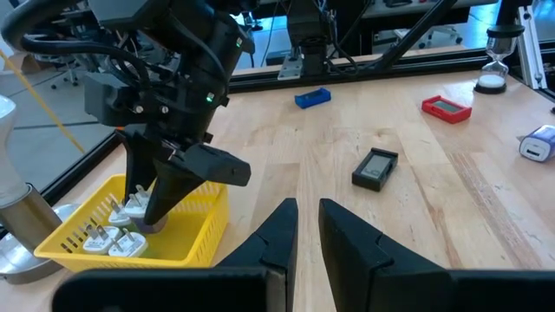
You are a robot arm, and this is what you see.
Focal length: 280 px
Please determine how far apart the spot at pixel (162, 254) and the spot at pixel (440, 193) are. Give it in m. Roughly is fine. 0.30
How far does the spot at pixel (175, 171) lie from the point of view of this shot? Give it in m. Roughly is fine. 0.24
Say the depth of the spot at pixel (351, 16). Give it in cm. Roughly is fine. 87
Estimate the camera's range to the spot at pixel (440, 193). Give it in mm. 303
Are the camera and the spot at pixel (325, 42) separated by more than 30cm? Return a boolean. true
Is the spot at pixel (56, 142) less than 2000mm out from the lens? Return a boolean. false
